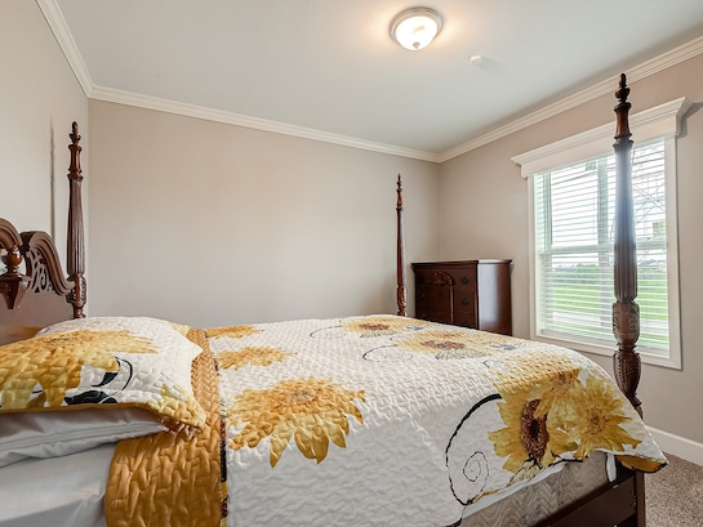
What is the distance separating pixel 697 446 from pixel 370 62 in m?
3.00

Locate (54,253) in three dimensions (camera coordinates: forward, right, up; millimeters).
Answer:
(1514, -1301, 45)

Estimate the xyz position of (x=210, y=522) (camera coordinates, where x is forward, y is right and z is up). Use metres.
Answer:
(0.62, -0.25, -0.47)

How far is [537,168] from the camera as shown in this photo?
9.45 feet

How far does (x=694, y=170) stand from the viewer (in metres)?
2.03

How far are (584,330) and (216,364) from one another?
8.69ft

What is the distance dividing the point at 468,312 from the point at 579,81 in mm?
1873

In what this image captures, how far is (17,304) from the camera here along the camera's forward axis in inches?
45.0

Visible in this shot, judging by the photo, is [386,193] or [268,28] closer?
[268,28]

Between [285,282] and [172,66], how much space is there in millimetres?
1772

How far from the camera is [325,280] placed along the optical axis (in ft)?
10.8

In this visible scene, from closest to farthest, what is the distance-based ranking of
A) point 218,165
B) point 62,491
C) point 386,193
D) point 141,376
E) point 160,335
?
point 62,491 → point 141,376 → point 160,335 → point 218,165 → point 386,193

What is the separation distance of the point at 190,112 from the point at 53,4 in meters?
1.06

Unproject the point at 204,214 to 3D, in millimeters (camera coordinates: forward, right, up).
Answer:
(2788, -1185, 394)

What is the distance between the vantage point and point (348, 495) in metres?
0.74

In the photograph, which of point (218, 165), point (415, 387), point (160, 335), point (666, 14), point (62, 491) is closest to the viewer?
point (62, 491)

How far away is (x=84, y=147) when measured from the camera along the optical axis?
2.37 m

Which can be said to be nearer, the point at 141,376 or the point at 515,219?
the point at 141,376

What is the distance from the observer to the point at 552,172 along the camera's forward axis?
284 centimetres

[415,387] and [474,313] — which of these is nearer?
[415,387]

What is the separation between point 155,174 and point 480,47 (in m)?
2.40

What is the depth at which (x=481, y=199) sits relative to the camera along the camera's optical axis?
3.43 meters

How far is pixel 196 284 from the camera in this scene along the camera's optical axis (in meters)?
2.75
